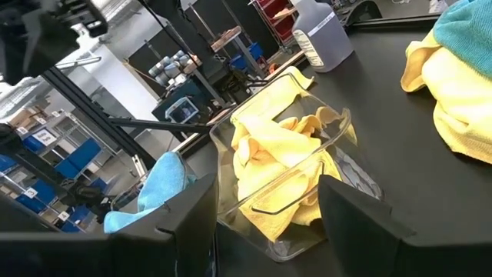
Need to move the gripper away from the yellow towel seen at (460, 88) — which way sideways should it go?
left
Can you tell if your hand is to the right of the blue towel seen at (463, 24)? Write 1 for yes and 0 for no.
0
Does a 17 cm forward stroke of the gripper leave the fingertips short of the blue towel seen at (463, 24)? Write 1 for yes and 0 for no.
1
Which way, up or down in the image, would the blue towel seen at (463, 24) have to slide to end up at the yellow towel seen at (460, 88)?
down
